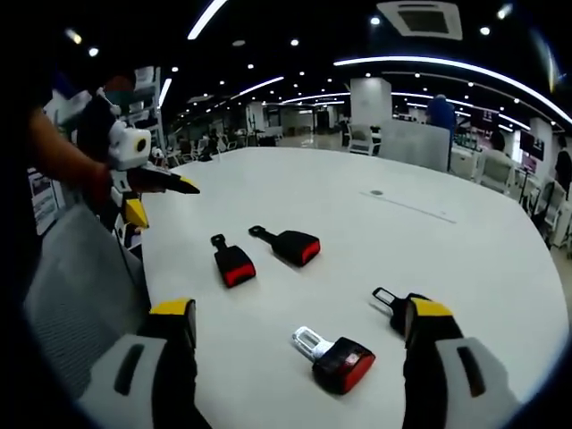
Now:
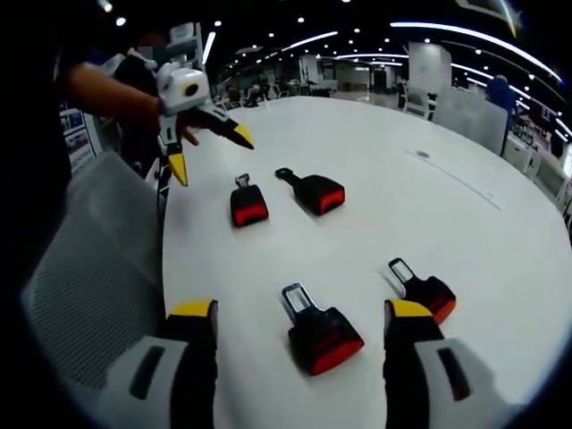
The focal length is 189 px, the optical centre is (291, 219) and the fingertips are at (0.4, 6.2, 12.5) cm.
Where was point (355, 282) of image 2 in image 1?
[349, 315]
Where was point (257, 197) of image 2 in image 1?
[243, 258]
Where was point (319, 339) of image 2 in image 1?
[339, 362]
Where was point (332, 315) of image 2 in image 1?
[343, 342]
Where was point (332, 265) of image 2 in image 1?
[325, 306]
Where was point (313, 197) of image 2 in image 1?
[292, 251]
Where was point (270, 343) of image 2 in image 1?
[297, 381]
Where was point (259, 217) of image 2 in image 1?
[248, 276]
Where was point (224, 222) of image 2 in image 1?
[215, 285]
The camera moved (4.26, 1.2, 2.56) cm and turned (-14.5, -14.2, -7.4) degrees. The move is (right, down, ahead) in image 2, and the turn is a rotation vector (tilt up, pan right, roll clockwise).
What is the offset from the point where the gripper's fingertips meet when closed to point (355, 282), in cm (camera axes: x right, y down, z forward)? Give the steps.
Same point in image 1: (349, 315)
Lens distortion: significant, but it mostly cancels in the depth
Without the rotation = (349, 315) rotated by (14.5, 14.2, 7.4) degrees = (386, 276)
Disparity in x = 386 - 355 = 31 px
Pixels from centre = 386 - 291 = 95 px
Depth = (focal length · move right - pixels from centre · move ahead) / disparity = (189 · 4.26 - 95 · 2.56) / 31 = (805.14 - 243.2) / 31 = 561.94 / 31 = 18.1 cm
Right of the camera ≈ 6.6 cm
Down from the camera ≈ 6.6 cm
Offset = (right, down, depth) - fingertips = (6.6, 6.6, 18.1) - (0.4, 6.2, 12.5) = (6.2, 0.4, 5.6) cm
Between the fingers? no
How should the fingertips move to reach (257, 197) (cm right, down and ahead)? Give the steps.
Same point in image 1: (243, 258)
Lens distortion: small
Without the rotation = (243, 258) rotated by (14.5, 14.2, 7.4) degrees = (290, 206)
Disparity in x = 290 - 257 = 33 px
Pixels from centre = 290 - 291 = -1 px
Depth = (focal length · move right - pixels from centre · move ahead) / disparity = (189 · 4.26 - (-1) · 2.56) / 33 = (805.14 - (-2.56)) / 33 = 807.7 / 33 = 24.5 cm
Right of the camera = (x - centre x) · depth / focal length = (257 - 291) · 24.5 / 189 = -4.4 cm
Down from the camera = (y - centre y) · depth / focal length = (197 - 219) · 24.5 / 189 = -2.9 cm
Offset = (right, down, depth) - fingertips = (-4.4, -2.9, 24.5) - (0.4, 6.2, 12.5) = (-4.8, -9.1, 12.0) cm
Between the fingers? no
